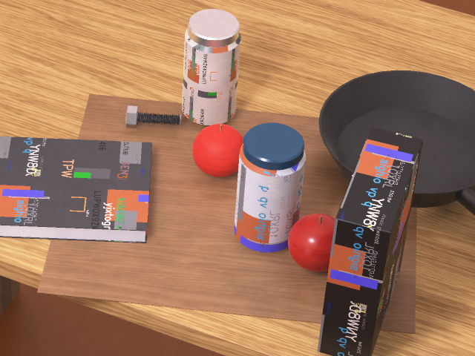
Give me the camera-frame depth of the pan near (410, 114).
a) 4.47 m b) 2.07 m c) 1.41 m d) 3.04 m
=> b) 2.07 m
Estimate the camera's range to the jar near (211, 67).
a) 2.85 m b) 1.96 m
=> b) 1.96 m
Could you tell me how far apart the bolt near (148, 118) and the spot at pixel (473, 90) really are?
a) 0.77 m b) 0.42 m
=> b) 0.42 m
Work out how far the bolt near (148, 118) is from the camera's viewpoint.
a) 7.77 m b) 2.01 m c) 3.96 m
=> b) 2.01 m
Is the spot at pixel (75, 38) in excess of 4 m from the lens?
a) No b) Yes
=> a) No
